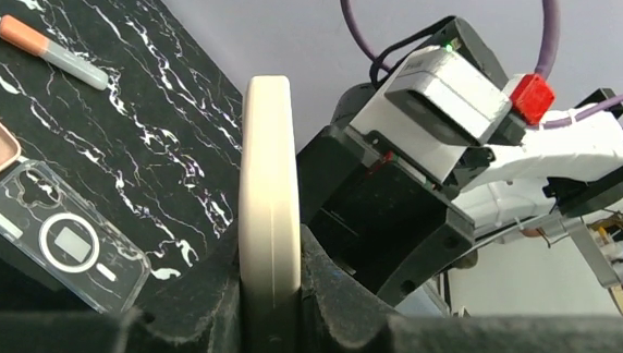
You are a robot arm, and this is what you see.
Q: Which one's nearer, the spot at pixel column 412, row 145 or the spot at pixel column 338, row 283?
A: The spot at pixel column 338, row 283
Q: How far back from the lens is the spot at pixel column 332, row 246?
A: 27.2 cm
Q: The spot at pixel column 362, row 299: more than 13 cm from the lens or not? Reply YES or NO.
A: NO
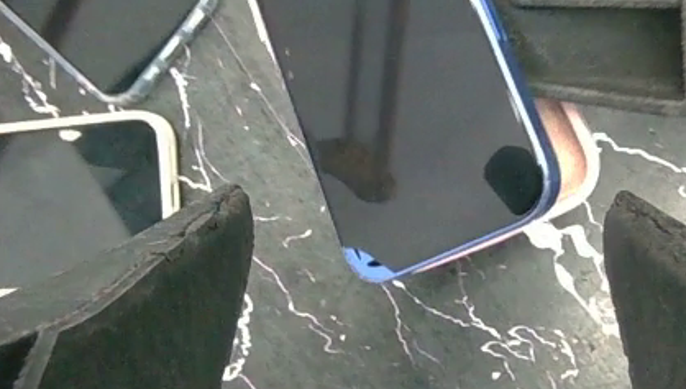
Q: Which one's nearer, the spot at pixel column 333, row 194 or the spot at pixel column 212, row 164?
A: The spot at pixel column 333, row 194
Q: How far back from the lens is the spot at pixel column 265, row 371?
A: 32.0 cm
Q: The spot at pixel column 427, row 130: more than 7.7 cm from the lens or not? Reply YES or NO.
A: YES
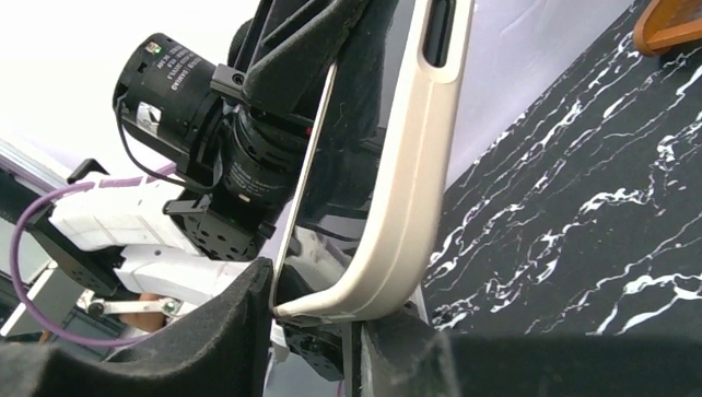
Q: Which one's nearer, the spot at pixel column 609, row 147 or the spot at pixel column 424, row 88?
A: The spot at pixel column 424, row 88
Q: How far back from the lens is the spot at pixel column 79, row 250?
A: 45.6 cm
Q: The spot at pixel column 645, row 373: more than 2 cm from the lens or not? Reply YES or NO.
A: YES
